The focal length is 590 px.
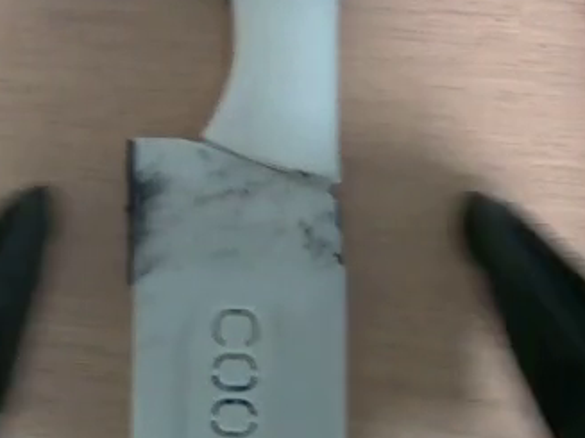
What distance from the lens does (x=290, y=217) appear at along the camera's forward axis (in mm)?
121

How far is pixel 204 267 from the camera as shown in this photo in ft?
0.383

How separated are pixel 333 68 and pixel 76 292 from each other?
0.260 ft

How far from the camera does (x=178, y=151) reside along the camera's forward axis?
0.391 ft

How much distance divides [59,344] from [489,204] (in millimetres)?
101

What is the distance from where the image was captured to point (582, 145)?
5.96 inches

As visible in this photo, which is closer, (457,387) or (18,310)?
(18,310)

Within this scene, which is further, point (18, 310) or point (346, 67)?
point (346, 67)

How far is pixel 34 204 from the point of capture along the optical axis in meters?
0.111

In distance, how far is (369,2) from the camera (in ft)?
0.484

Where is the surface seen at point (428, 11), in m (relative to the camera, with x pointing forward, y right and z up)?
(0.149, 0.033, 0.051)

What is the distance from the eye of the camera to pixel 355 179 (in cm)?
14.4

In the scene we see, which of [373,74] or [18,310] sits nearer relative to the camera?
[18,310]

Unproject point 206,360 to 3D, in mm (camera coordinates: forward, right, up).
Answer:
(116, -17, -28)

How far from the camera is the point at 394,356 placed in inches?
5.62

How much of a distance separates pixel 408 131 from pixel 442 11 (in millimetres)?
31

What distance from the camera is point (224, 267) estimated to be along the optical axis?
0.385 feet

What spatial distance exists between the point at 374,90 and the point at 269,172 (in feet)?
0.134

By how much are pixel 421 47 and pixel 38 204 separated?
3.86 inches

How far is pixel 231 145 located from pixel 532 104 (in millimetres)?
77

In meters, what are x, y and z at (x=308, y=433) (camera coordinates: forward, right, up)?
(0.119, 0.003, -0.043)
